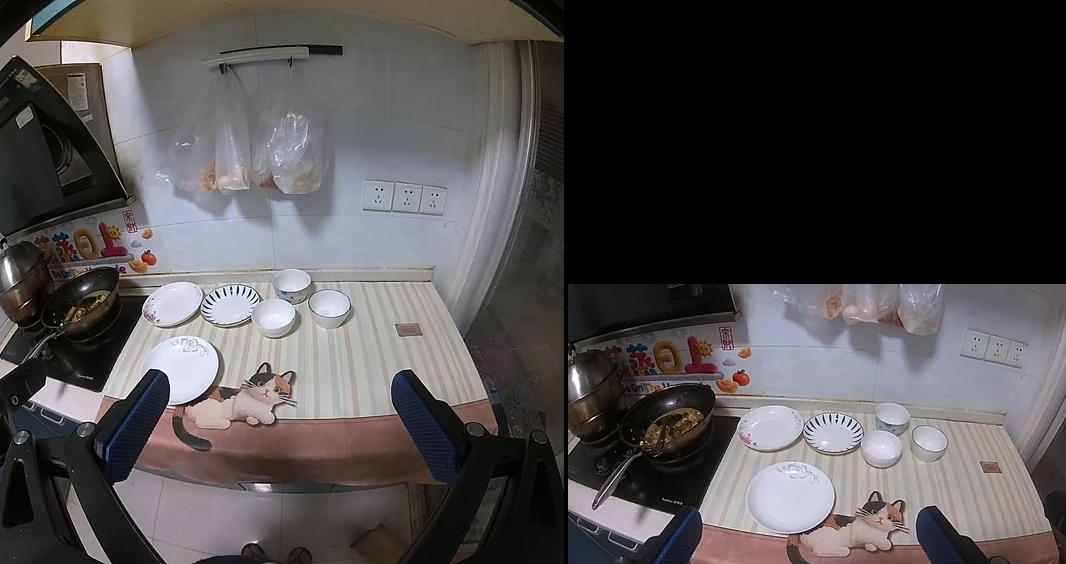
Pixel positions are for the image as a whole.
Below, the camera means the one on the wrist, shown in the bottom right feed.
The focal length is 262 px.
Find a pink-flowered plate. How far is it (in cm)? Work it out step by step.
Pixel: (770, 427)
Endpoints: (737, 428), (803, 428)
Size in pixels = 803 - 737 = 66 px
Actual size ≈ 22.0 cm
Depth = focal length · actual size / size in pixels = 262 · 22.0 / 66 = 87.3 cm
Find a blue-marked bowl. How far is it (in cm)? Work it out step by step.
Pixel: (892, 418)
Endpoints: (874, 411), (909, 424)
Size in pixels = √((909 - 874)² + (424 - 411)²) = 37 px
Actual size ≈ 12.3 cm
Depth = focal length · actual size / size in pixels = 262 · 12.3 / 37 = 87.1 cm
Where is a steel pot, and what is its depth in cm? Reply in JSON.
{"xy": [585, 389], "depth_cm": 64.6}
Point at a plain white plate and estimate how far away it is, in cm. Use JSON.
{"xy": [790, 496], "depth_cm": 66.6}
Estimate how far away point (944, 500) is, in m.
0.635
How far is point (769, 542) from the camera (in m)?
0.565
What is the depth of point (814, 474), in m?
0.704
